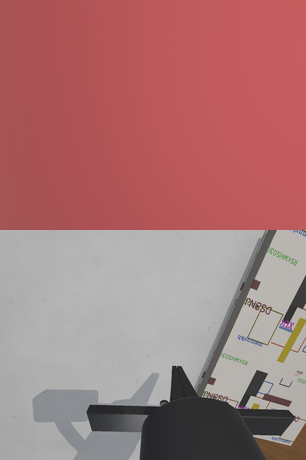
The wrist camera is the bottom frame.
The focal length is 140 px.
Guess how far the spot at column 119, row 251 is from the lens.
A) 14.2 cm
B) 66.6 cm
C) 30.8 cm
A
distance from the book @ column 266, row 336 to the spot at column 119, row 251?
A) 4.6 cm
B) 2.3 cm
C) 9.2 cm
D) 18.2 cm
D
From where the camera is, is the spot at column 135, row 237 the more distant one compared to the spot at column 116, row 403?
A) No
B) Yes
A
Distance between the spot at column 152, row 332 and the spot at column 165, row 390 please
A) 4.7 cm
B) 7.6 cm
B
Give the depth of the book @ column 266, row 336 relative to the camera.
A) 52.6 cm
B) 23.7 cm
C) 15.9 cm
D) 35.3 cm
C
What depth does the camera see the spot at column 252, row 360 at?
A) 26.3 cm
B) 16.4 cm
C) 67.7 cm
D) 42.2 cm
B
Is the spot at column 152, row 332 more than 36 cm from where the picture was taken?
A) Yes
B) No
B
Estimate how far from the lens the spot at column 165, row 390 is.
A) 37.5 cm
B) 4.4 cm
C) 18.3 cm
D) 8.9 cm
C
